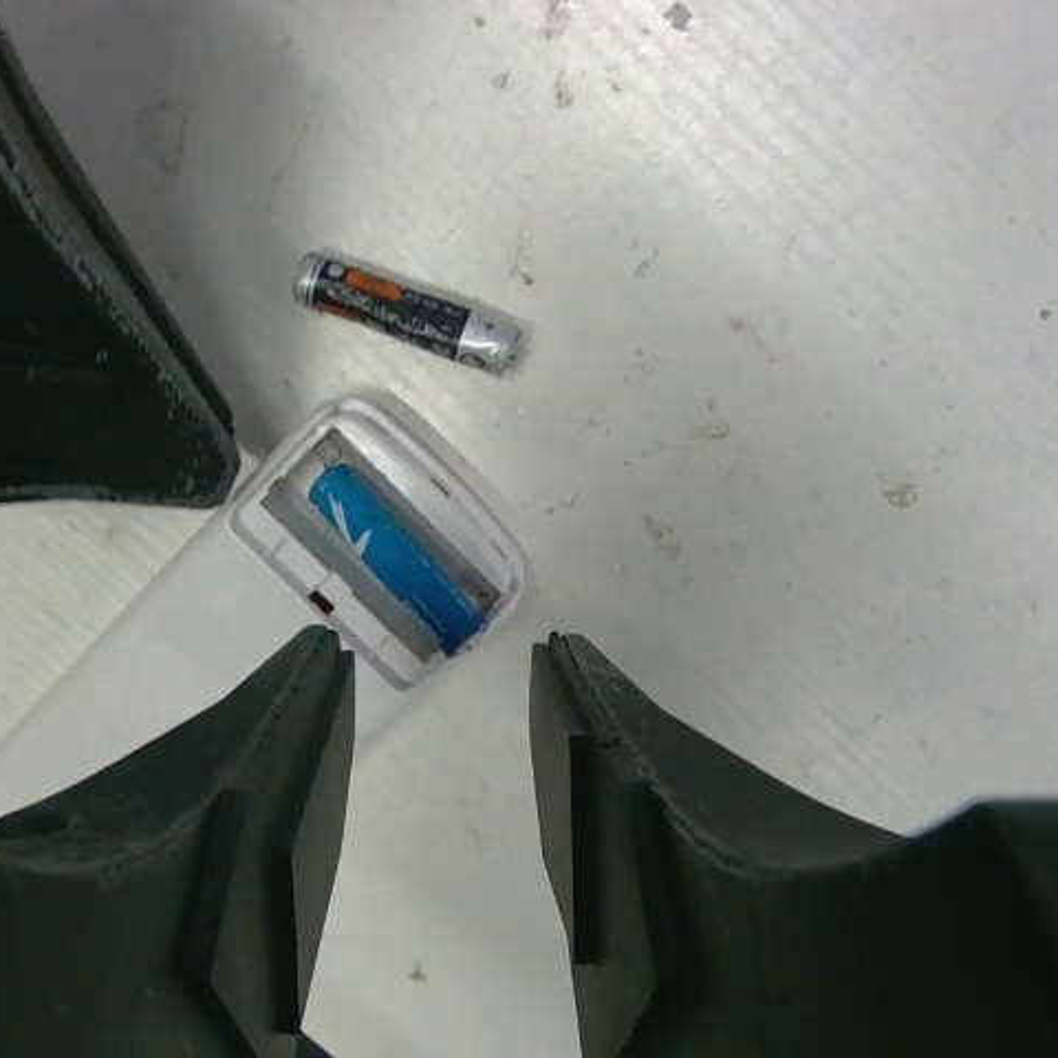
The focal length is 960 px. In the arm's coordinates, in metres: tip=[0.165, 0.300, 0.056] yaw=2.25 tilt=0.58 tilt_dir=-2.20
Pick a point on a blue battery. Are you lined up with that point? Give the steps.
Blue battery: pixel (391, 549)
Going straight down, the gripper lands at: (471, 570)
Gap right in the image ≈ -0.015 m
Gap up in the image ≈ 0.004 m
Image right, in the arm's axes = (cos(yaw), sin(yaw)) = (cos(2.25), sin(2.25)) = (-0.628, 0.778)
Image up, in the arm's axes = (-sin(yaw), cos(yaw)) = (-0.778, -0.628)
Move = gap right × image right + gap up × image up = -0.015 × (-0.628, 0.778) + 0.004 × (-0.778, -0.628) = (0.006, -0.014) m
Target = tip + move = (0.165, 0.300) + (0.006, -0.014) = (0.171, 0.286) m
Length of the move = √(0.006² + (-0.014)²) = 0.015 m
Lined up (within 0.02 m)? 0.015 < 0.02, so yes
